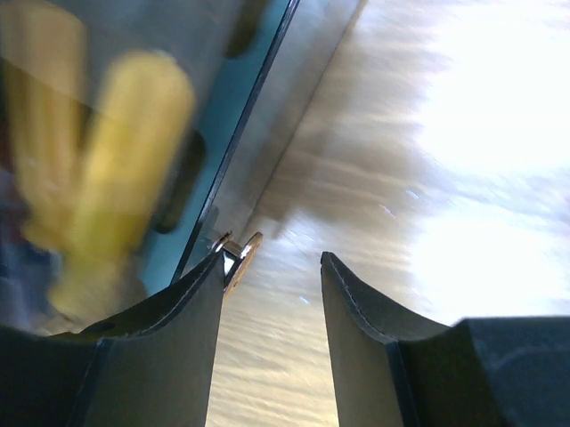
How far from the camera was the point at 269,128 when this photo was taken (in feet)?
0.570

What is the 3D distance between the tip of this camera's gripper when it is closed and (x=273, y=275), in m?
0.057

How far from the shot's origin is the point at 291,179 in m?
0.183

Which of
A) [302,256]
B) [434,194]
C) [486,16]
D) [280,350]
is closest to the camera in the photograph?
[486,16]

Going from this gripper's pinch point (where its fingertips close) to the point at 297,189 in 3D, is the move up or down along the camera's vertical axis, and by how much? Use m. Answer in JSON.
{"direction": "up", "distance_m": 0.033}

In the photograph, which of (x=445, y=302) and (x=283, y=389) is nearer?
(x=445, y=302)

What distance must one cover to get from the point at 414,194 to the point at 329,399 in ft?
0.466

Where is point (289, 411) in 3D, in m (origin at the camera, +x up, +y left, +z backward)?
(-0.132, -0.002, -0.233)

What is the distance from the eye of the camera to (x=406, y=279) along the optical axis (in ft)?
0.598

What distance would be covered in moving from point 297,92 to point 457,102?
7.2cm

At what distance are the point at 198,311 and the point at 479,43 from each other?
0.151 m

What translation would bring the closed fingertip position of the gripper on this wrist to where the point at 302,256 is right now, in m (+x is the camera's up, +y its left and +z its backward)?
(-0.003, -0.014, -0.046)

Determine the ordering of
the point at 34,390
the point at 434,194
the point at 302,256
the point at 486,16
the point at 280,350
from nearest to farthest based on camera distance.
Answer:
the point at 34,390
the point at 486,16
the point at 434,194
the point at 302,256
the point at 280,350

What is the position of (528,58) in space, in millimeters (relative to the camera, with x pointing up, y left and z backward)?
(64, -97, -140)

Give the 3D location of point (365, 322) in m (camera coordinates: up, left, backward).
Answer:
(-0.023, -0.017, -0.076)

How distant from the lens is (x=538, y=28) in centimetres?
13.6

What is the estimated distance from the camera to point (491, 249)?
0.166 metres

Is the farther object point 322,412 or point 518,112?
point 322,412

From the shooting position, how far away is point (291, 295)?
20.5cm

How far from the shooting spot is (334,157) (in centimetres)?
17.3

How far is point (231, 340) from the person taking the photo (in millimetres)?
228

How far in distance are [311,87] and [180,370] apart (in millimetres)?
133

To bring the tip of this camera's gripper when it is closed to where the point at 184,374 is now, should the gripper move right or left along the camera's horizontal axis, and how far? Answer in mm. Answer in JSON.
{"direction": "left", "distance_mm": 21}

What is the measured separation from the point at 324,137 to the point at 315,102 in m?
0.017

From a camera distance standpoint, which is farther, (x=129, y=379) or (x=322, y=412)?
(x=322, y=412)

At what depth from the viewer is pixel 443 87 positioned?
151mm

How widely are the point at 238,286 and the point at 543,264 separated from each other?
0.524ft
